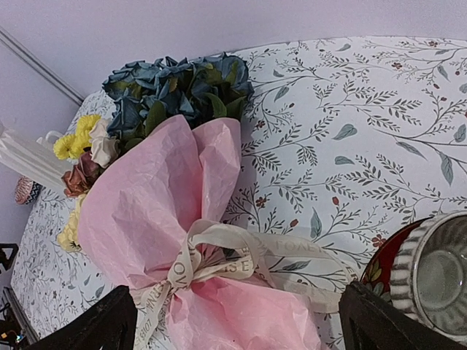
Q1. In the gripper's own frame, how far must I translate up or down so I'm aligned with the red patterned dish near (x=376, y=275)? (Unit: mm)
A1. down by 74mm

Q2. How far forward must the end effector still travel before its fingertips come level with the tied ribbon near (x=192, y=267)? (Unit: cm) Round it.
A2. roughly 9cm

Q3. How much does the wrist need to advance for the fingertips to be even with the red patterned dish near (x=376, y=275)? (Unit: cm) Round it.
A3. roughly 7cm

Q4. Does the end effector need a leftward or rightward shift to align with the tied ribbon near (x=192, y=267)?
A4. left

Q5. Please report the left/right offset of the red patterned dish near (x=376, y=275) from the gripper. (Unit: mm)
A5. right by 126mm

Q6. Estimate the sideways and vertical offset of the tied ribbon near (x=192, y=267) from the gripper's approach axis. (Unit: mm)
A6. left by 38mm and down by 74mm

